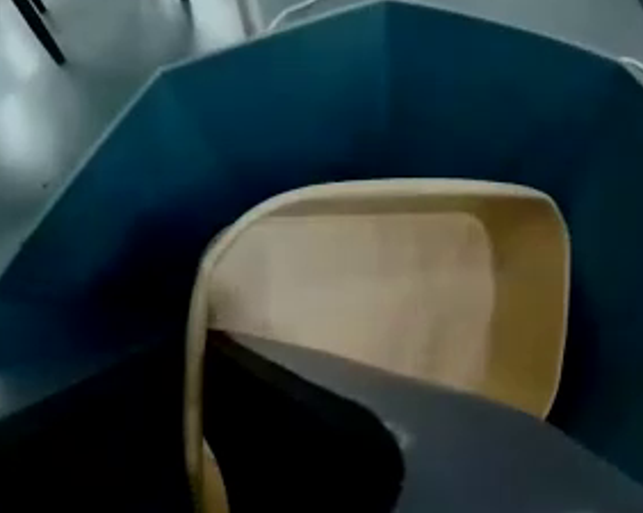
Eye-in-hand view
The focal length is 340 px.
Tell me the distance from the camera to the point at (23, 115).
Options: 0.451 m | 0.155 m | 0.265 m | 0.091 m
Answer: 0.451 m
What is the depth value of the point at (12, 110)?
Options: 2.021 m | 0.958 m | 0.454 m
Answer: 0.454 m
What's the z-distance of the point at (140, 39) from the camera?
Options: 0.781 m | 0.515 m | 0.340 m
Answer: 0.515 m
